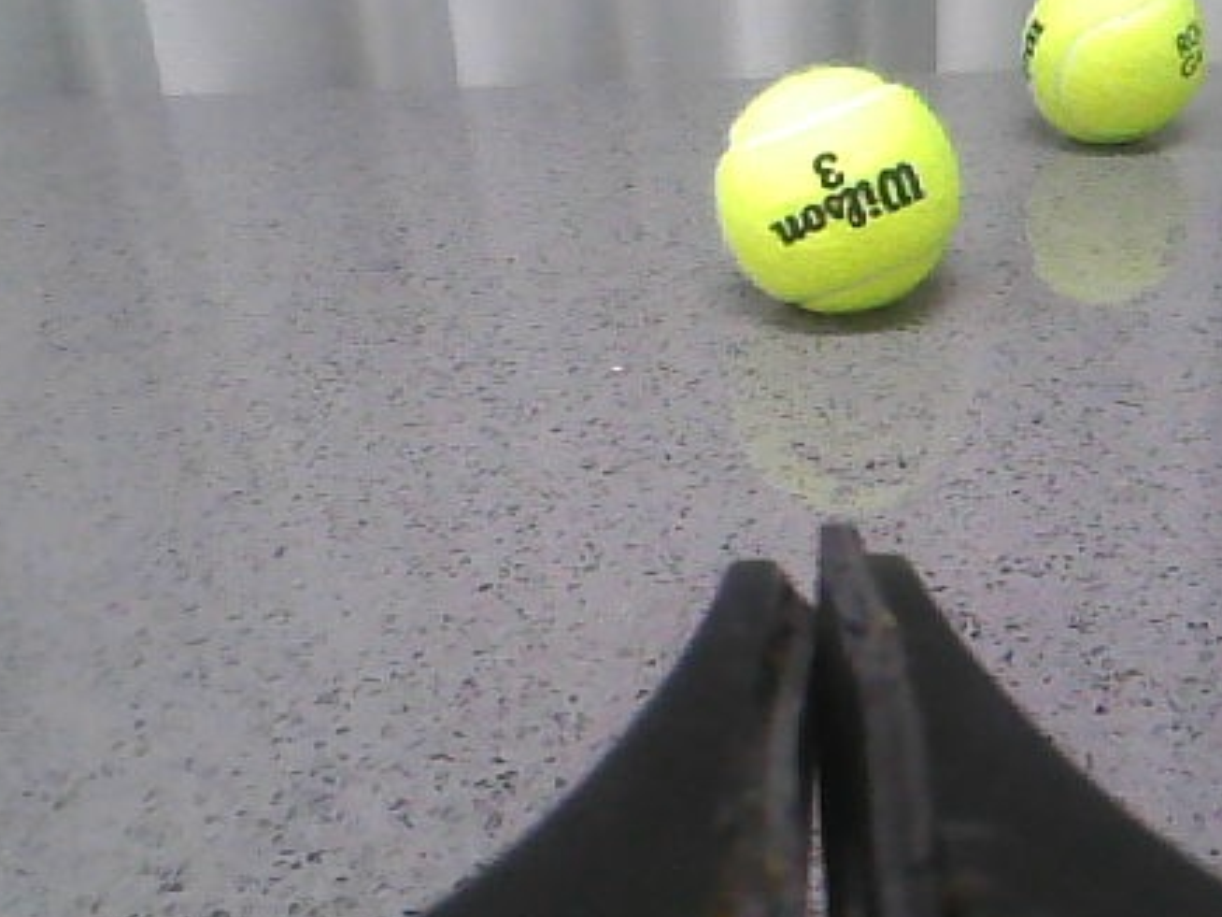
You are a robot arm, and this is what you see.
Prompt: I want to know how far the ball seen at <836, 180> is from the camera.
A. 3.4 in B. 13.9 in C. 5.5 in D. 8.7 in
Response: B. 13.9 in

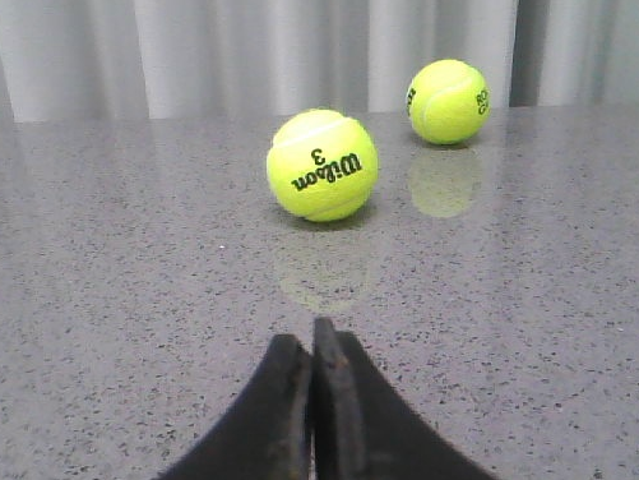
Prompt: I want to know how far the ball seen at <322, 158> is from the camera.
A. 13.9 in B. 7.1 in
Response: A. 13.9 in

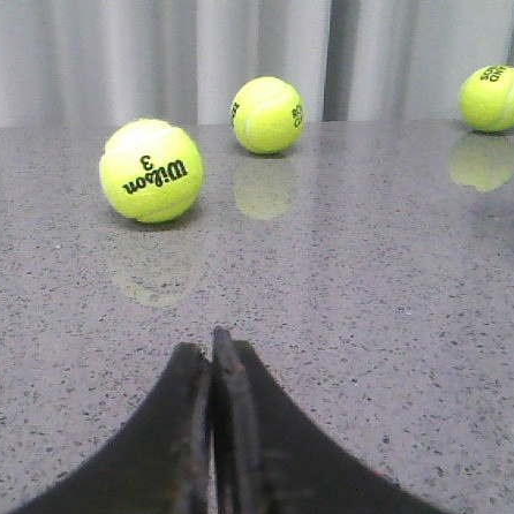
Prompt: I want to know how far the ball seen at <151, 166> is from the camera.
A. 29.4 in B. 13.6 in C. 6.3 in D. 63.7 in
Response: B. 13.6 in

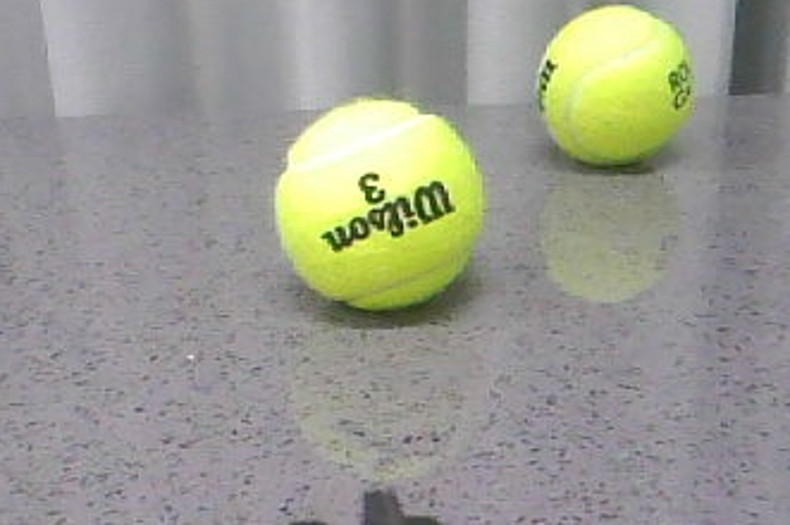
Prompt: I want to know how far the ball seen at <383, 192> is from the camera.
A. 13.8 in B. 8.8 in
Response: A. 13.8 in

